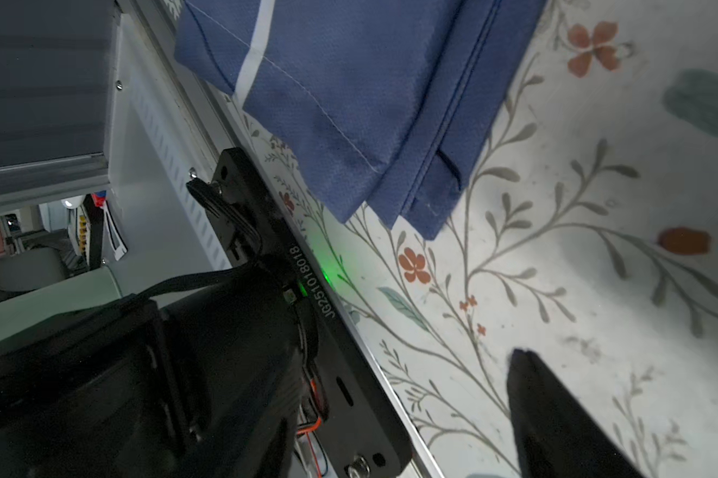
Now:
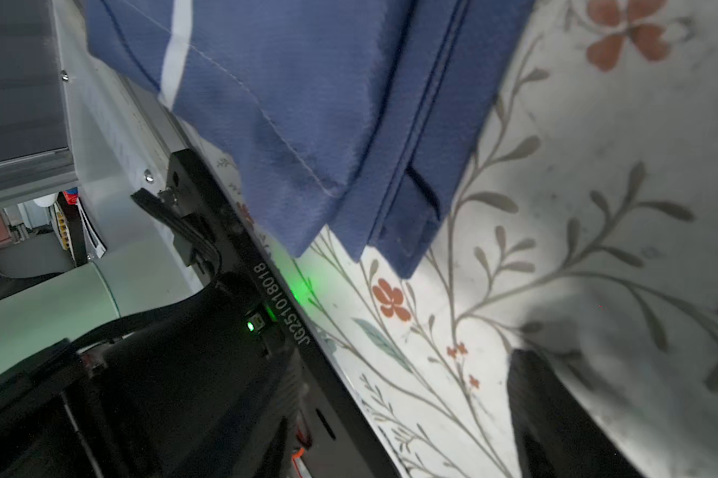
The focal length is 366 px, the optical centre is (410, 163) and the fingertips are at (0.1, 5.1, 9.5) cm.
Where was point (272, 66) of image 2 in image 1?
[333, 73]
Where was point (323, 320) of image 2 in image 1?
[350, 293]
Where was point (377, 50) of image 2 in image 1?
[424, 59]
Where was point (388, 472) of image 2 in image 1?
[399, 434]
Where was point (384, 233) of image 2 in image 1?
[415, 203]
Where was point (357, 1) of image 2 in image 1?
[412, 25]
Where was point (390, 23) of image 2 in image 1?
[435, 41]
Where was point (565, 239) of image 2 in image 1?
[554, 199]
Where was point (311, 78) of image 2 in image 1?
[366, 82]
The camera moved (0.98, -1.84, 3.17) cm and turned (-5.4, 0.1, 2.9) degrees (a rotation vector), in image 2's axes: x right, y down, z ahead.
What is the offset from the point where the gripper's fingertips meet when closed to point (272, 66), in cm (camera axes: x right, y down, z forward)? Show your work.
In image 1: (333, 73)
Lens distortion: small
Without the rotation = (333, 73) rotated by (5.4, -0.1, -2.9) degrees = (325, 40)
Shift in x = 325 − 272 = 53 px
Pixels from centre = 325 − 410 = -85 px
Depth = (focal length × move right − pixels from centre × move ahead) ÷ shift = (366 × 0.98 − (-85) × 3.17) ÷ 53 = (358.68 − (-269.45)) ÷ 53 = 628.13 ÷ 53 = 11.9 cm
Right of the camera ≈ -4.5 cm
Down from the camera ≈ -2.9 cm
From the fingertips = (right, down, depth) − fingertips = (-4.5, -2.9, 11.9) − (0.1, 5.1, 9.5) = (-4.6, -8.0, 2.4) cm
Would the fingertips close on that exact spot? no
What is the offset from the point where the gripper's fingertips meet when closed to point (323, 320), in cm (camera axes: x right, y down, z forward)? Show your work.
In image 1: (350, 293)
Lens distortion: small
Without the rotation = (350, 293) rotated by (5.4, -0.1, -2.9) degrees = (357, 258)
Shift in y = 258 − 320 = -62 px
Pixels from centre = 258 − 163 = 95 px
Depth = (focal length × move down − pixels from centre × move ahead) ÷ shift = (366 × (-1.84) − 95 × 3.17) ÷ (-62) = (-673.44 − 301.15) ÷ (-62) = -974.59 ÷ (-62) = 15.7 cm
Right of the camera ≈ -3.7 cm
Down from the camera ≈ 6.3 cm
From the fingertips = (right, down, depth) − fingertips = (-3.7, 6.3, 15.7) − (0.1, 5.1, 9.5) = (-3.8, 1.2, 6.2) cm
Would the fingertips close on that exact spot? no
